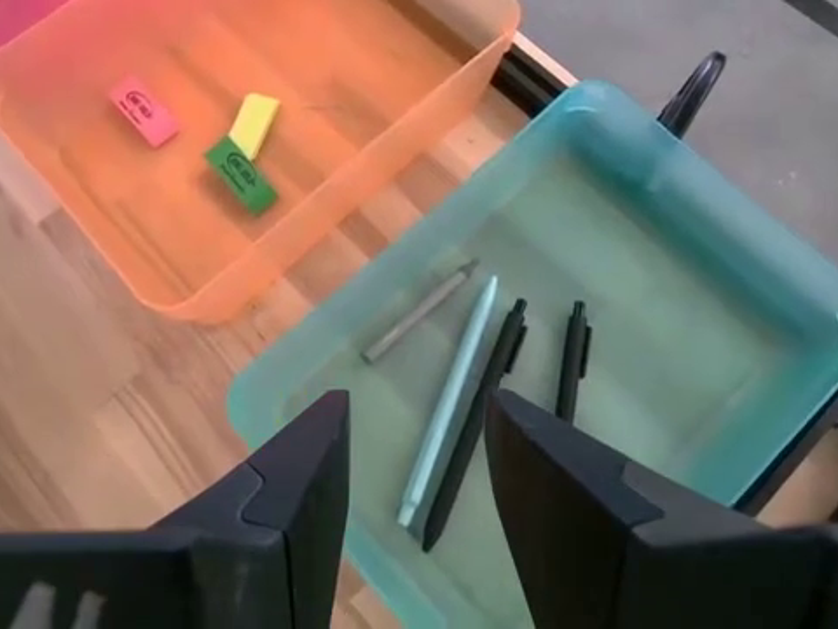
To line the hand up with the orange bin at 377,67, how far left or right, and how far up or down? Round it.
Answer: Left 0 inches / up 3 inches
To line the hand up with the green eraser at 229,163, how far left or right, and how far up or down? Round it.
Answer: Left 4 inches / up 1 inch
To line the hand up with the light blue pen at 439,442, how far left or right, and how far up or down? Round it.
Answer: Right 1 inch / down 5 inches
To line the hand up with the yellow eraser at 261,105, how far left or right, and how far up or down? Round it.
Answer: Left 3 inches / up 2 inches
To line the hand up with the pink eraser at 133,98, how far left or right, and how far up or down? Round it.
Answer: Left 6 inches / up 2 inches
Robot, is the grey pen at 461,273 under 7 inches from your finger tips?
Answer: Nope
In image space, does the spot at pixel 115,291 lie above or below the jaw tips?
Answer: Above
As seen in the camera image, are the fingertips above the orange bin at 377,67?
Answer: Nope
